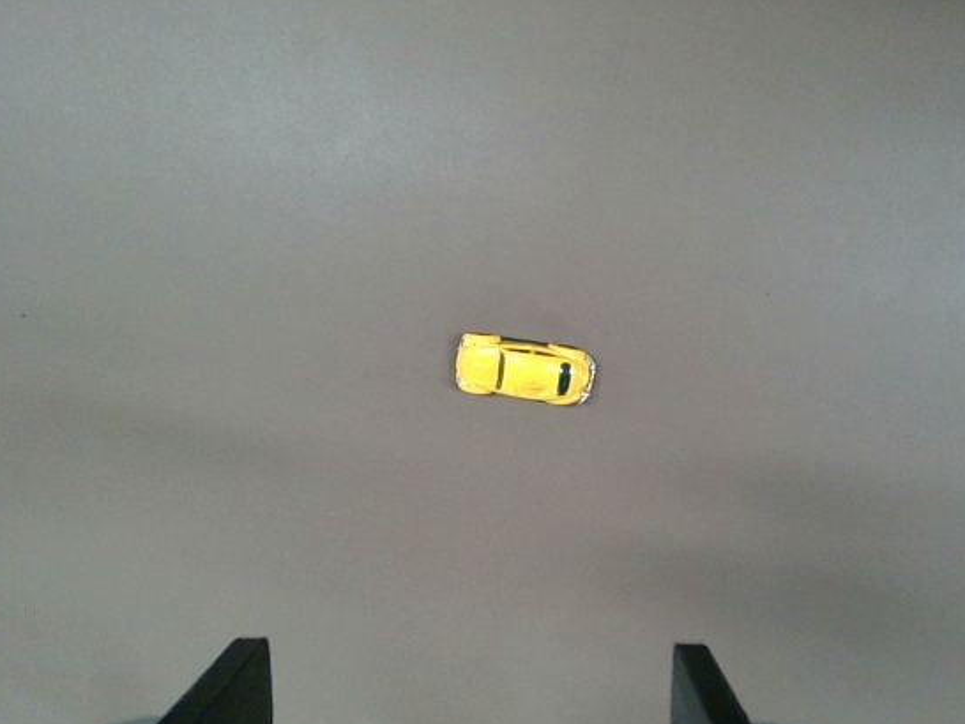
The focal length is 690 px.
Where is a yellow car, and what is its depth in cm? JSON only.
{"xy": [543, 371], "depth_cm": 52.3}
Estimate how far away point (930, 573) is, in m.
0.57
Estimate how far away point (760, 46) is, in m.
0.50
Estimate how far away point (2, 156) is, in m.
0.55
